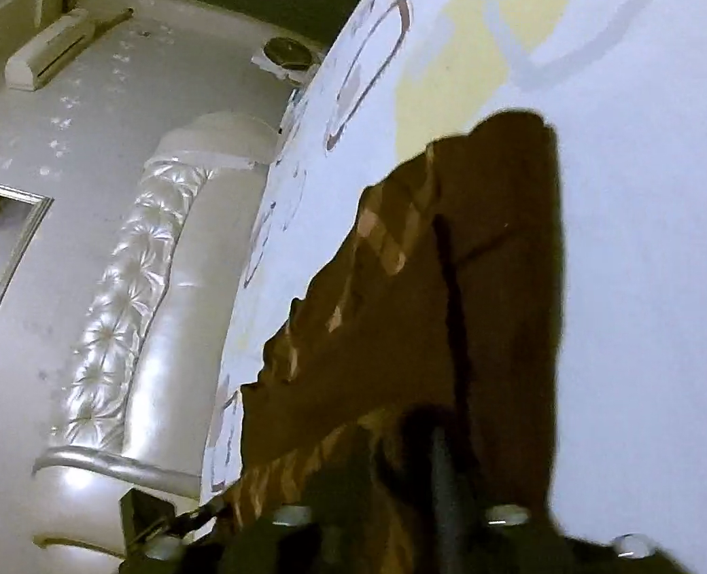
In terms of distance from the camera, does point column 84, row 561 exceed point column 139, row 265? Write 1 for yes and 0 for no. 0
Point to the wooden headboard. No wooden headboard in view, so I can't say.
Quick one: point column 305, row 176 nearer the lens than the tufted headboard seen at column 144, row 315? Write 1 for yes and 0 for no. 1
